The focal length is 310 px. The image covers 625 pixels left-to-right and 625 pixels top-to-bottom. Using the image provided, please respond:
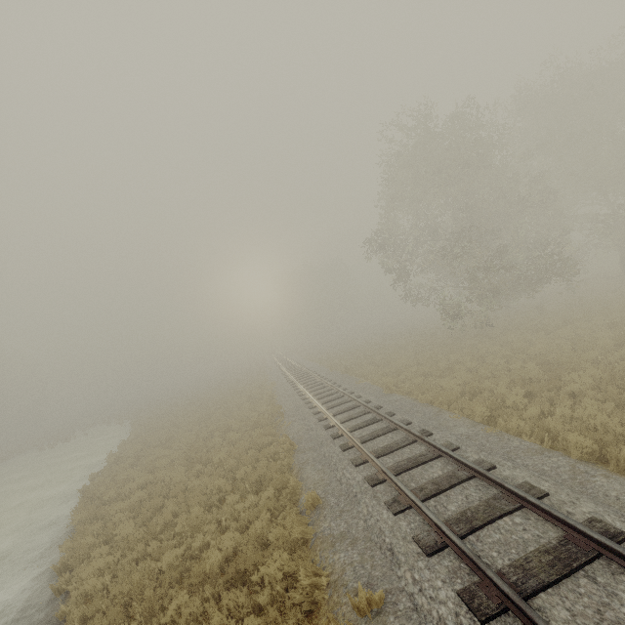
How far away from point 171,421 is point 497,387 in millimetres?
24297

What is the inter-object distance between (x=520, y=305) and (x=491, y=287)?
1238 centimetres

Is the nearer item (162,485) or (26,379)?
(162,485)

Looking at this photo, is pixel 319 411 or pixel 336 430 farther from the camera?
pixel 319 411

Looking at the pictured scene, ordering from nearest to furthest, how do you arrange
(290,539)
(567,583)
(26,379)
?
(567,583), (290,539), (26,379)

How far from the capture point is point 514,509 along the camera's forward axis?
213 inches

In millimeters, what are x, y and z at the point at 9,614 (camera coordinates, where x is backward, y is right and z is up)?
(-8281, -8035, -8010)

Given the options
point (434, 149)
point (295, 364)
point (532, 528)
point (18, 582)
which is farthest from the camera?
point (295, 364)

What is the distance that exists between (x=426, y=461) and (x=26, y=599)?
11.6 m

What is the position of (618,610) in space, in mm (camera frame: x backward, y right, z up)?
(-3572, 3500, -3410)

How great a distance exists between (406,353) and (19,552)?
76.0 ft

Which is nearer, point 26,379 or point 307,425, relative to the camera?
point 307,425

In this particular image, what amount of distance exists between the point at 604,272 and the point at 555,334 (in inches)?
983

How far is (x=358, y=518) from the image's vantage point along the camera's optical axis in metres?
6.76

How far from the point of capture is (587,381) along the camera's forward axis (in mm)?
9734

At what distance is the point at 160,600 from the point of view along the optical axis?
6328mm

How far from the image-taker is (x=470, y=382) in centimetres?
1350

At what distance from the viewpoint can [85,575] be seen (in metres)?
8.01

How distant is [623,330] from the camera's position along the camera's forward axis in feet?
44.8

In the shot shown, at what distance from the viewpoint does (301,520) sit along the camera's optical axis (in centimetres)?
754

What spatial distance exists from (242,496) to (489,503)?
7.53m

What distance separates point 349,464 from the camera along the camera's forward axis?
8.93 meters
